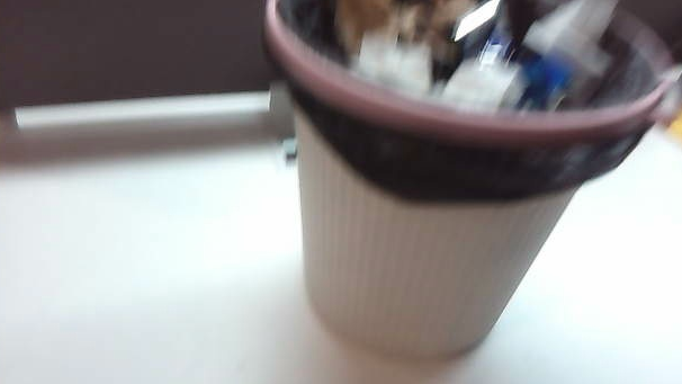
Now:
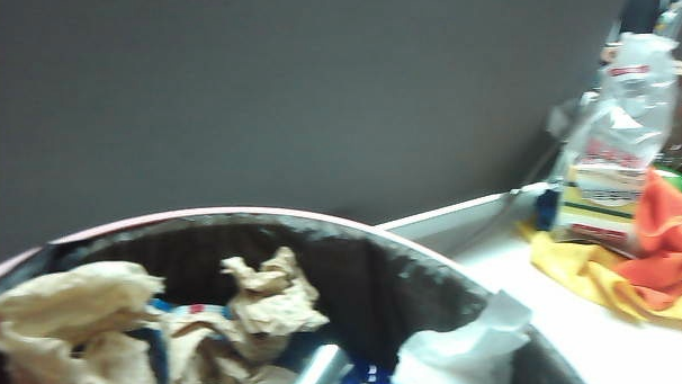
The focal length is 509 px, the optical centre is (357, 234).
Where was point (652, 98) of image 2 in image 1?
out of view
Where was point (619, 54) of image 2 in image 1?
out of view
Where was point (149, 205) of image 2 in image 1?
hidden
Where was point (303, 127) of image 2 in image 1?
out of view
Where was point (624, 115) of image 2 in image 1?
out of view
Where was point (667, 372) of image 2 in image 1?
out of view
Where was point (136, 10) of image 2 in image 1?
out of view
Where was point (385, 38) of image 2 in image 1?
out of view
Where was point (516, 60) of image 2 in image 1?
out of view
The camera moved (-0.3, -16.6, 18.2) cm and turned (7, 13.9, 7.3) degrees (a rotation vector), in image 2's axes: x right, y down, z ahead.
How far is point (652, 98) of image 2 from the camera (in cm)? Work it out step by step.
In image 1: out of view, so can't triangulate
Depth by eye ≈ 72.3 cm
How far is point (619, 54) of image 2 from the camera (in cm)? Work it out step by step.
In image 1: out of view, so can't triangulate
Depth by eye ≈ 76.0 cm
